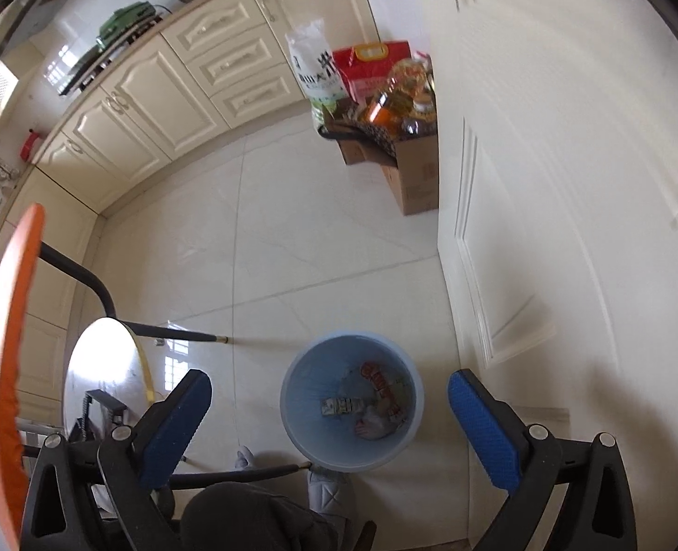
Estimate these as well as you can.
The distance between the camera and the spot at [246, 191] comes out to 1.061 m.
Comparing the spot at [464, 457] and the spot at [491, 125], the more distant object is the spot at [464, 457].
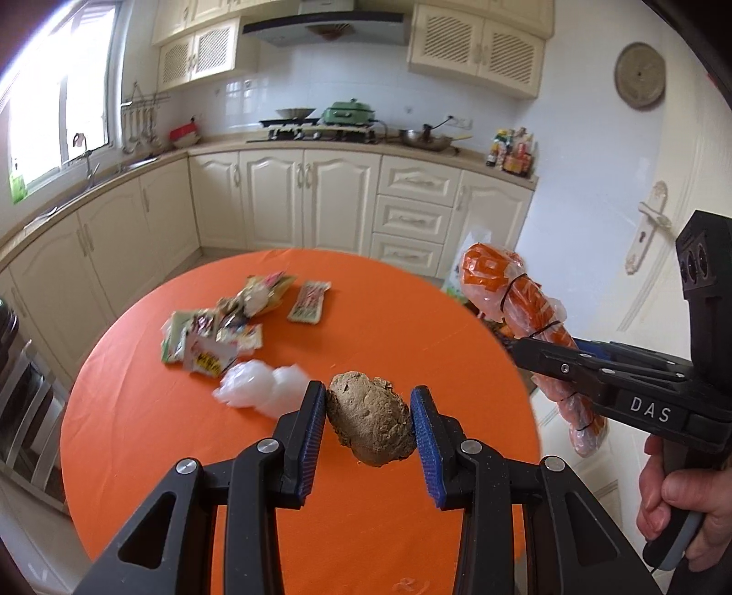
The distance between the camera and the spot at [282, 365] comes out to 0.298 m.
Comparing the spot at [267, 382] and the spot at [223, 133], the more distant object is the spot at [223, 133].
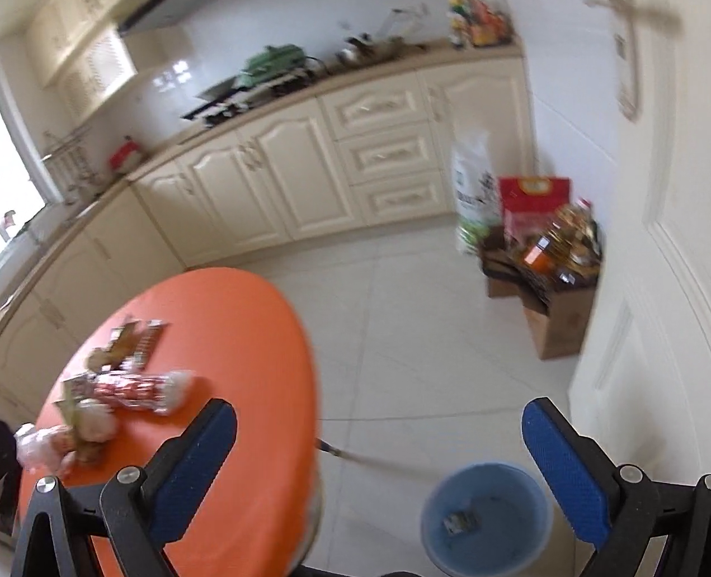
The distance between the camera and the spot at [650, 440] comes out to 0.304 m.
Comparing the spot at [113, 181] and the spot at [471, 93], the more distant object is the spot at [113, 181].
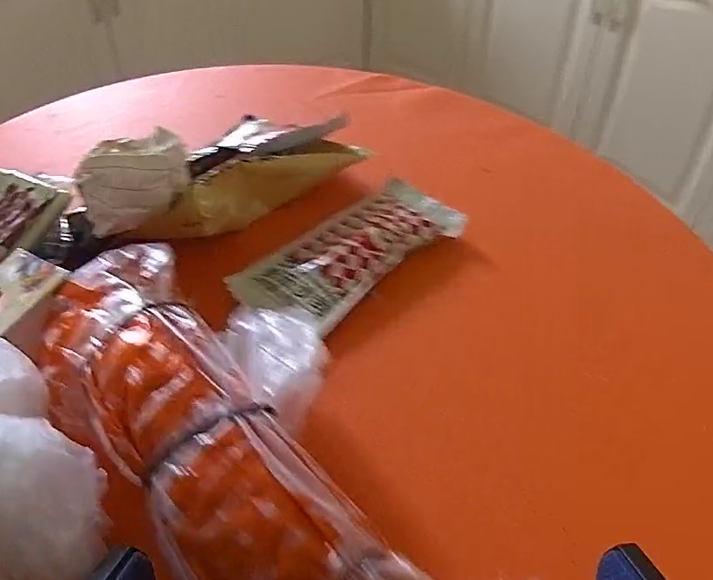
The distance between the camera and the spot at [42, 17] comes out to 0.928 m.
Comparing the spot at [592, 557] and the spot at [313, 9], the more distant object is the spot at [313, 9].
